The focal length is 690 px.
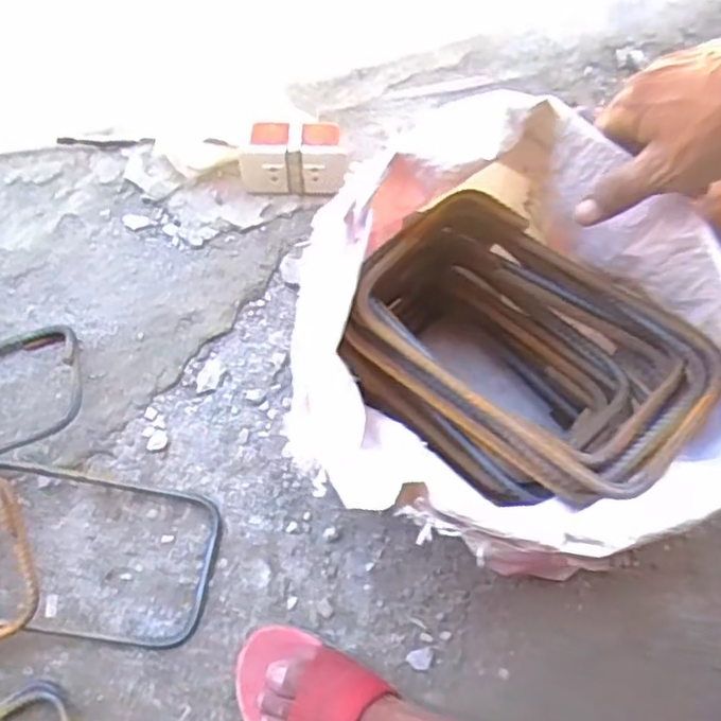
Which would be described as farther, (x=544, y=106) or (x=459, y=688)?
(x=459, y=688)

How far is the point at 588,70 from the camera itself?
0.869m

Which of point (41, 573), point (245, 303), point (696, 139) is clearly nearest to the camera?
point (696, 139)

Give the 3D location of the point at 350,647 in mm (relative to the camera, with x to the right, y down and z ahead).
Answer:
(-10, 273, 656)

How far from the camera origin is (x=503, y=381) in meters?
0.727

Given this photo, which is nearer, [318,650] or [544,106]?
[544,106]

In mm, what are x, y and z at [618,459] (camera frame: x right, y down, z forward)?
(169, 65, 450)

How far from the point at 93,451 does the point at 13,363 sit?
0.140 meters

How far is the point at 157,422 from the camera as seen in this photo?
2.410ft

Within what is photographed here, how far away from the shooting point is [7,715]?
2.101 ft

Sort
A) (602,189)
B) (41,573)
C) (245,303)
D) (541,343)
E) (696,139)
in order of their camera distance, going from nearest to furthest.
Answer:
1. (696,139)
2. (602,189)
3. (541,343)
4. (41,573)
5. (245,303)

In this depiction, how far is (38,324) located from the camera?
2.516 feet

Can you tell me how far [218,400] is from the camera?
2.435 feet

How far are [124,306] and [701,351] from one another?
58.8cm

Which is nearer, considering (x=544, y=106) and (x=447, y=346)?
(x=544, y=106)

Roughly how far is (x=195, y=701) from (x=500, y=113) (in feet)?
1.894

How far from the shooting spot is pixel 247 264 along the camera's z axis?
789mm

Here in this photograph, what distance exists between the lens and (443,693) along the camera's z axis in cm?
62.8

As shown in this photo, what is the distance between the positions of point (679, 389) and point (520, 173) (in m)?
0.203

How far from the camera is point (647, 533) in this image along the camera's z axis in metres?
0.399

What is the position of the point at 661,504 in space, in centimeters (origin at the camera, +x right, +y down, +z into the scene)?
(18.3, 8.8, 42.0)

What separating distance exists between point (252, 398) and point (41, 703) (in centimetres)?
34.9

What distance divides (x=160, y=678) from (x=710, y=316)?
0.573 metres
